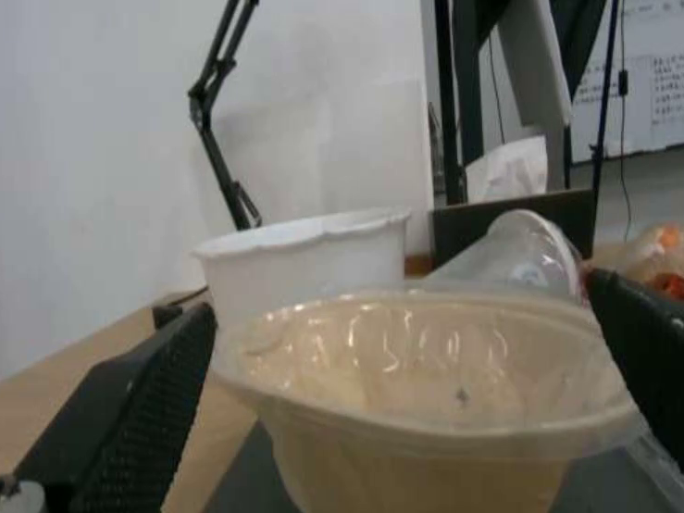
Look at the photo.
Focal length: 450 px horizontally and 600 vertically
Q1. Estimate how far from the lens the point at (104,344) is. Measure in millimeters. Answer in JSON.
A1. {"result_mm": 593}

Q2. Give the pixel coordinates of a beige bowl. Answer in JSON.
A2. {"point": [416, 443]}

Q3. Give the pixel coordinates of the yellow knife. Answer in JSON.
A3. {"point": null}

Q4. Work out how far the point at (374,103) is from the camera's viewpoint. Measure in millimeters. Answer in JSON.
A4. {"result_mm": 701}

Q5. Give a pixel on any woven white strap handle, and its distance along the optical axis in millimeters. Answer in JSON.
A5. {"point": null, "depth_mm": null}

